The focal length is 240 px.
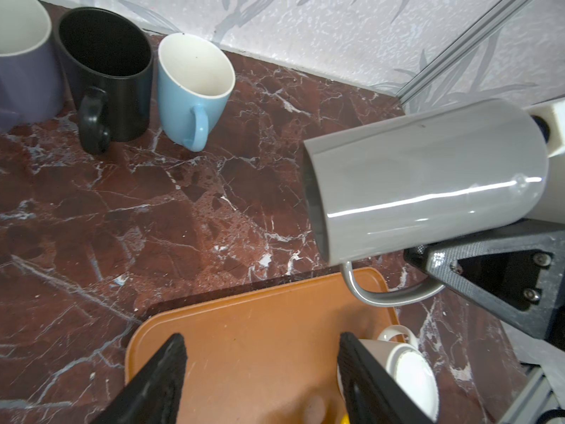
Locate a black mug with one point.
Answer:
(108, 73)

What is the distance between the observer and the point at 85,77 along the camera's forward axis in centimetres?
20.1

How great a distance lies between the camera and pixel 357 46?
1.890 feet

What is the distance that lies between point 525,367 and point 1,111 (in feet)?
3.34

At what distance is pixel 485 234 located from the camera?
16.4 centimetres

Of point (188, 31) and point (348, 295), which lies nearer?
point (348, 295)

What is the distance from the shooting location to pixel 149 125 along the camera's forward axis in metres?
0.31

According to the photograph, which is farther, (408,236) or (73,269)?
(73,269)

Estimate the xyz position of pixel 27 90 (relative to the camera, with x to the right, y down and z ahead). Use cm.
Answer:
(-24.4, -10.8, 20.5)

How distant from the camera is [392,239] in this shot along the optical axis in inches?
5.52

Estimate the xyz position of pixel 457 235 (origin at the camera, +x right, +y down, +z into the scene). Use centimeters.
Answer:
(10.4, 1.3, 15.3)

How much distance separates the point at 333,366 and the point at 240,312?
14.8 centimetres

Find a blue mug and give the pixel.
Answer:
(192, 84)

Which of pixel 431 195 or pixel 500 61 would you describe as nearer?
pixel 431 195

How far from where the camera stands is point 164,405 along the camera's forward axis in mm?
74

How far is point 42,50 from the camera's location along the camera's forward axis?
0.19 m

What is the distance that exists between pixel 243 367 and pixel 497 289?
0.24 meters

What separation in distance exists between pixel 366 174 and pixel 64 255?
0.28 metres

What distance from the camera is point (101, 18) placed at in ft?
0.74
